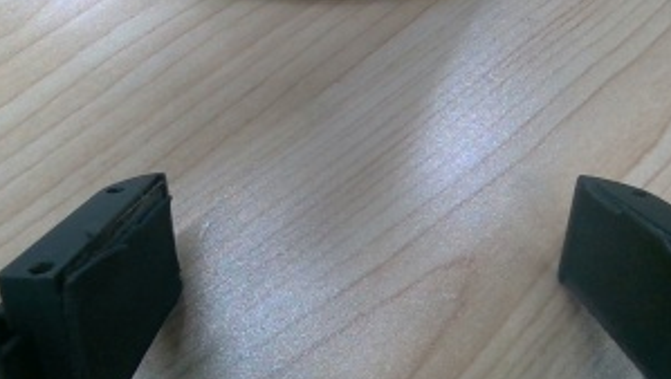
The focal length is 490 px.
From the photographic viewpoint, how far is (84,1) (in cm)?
13.6

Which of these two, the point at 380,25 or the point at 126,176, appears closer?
the point at 126,176

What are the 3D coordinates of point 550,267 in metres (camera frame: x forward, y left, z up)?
(0.104, -0.046, -0.017)

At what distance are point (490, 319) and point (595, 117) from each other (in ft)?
0.200

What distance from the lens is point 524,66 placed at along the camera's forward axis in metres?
0.129

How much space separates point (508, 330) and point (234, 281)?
0.188ft

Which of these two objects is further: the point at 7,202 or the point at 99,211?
the point at 7,202

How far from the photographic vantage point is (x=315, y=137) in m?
0.117

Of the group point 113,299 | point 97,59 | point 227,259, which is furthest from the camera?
point 97,59

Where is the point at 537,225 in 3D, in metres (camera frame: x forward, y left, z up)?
(0.108, -0.045, -0.008)

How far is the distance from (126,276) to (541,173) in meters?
0.093

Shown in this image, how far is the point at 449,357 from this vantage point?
0.311 ft

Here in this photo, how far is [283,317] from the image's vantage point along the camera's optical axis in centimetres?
9.8

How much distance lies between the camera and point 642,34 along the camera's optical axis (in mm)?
135

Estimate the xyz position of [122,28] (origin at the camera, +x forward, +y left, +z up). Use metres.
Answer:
(0.132, 0.057, 0.043)

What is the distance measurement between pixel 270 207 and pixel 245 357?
0.107 ft

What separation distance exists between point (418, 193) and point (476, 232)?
15mm

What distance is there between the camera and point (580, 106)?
0.124 m

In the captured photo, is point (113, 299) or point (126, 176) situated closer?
point (113, 299)

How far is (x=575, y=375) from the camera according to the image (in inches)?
3.69

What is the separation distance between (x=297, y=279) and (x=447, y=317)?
0.032m

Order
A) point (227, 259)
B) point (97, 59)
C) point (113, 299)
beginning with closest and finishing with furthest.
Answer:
point (113, 299), point (227, 259), point (97, 59)

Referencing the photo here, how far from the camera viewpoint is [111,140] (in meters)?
0.116
